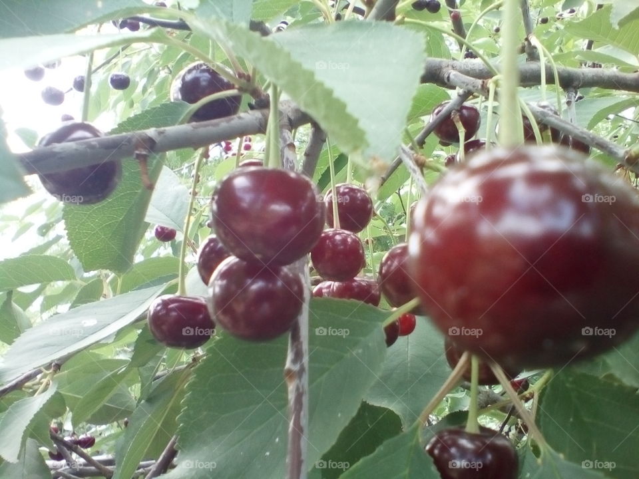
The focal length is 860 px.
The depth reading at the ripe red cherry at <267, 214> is 0.164 m.
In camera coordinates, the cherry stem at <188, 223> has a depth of 0.205 m.
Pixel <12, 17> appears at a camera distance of 0.171 m.
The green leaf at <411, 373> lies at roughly 0.219 m from the camera.
